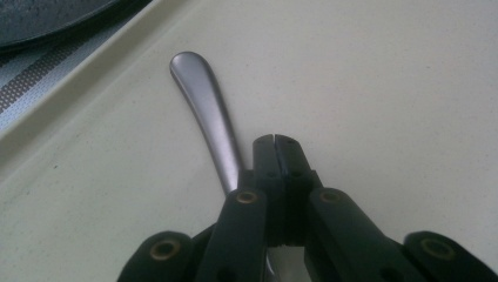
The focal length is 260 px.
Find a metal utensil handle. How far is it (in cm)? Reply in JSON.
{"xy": [207, 118], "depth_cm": 12.0}
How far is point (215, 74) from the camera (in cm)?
13.0
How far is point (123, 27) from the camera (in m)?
0.124
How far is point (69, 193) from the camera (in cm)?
10.9
